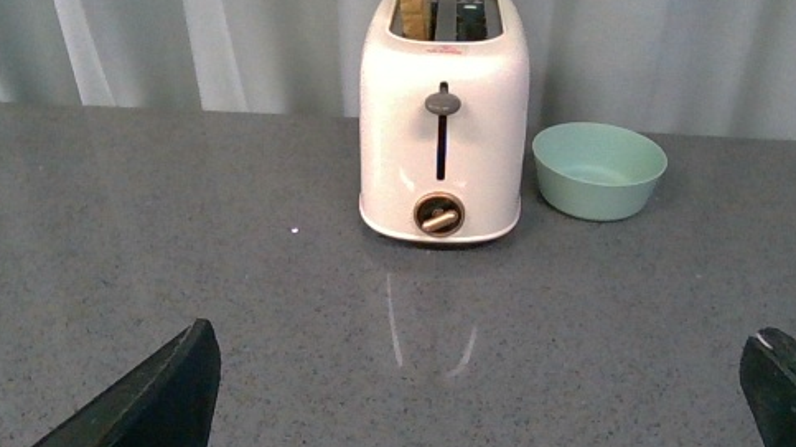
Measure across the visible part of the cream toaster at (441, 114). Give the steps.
True span ≈ 12.3 cm
Opposite edges: (360, 114), (526, 114)
Span in pixels = 526 − 360 = 166 px
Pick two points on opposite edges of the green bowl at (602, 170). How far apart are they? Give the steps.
True span ≈ 11.3 cm
Opposite edges: (538, 171), (664, 171)
Span in pixels = 664 − 538 = 126 px
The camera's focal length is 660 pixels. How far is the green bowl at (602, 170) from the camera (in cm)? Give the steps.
Distance = focal length × true span ÷ span in pixels = 660 × 11.3 ÷ 126 = 59.2 cm
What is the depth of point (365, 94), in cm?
48.4
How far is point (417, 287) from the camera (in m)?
0.501
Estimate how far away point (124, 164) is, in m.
0.669
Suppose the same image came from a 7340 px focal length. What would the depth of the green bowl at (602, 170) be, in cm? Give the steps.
Distance = focal length × true span ÷ span in pixels = 7340 × 11.3 ÷ 126 = 658.3 cm
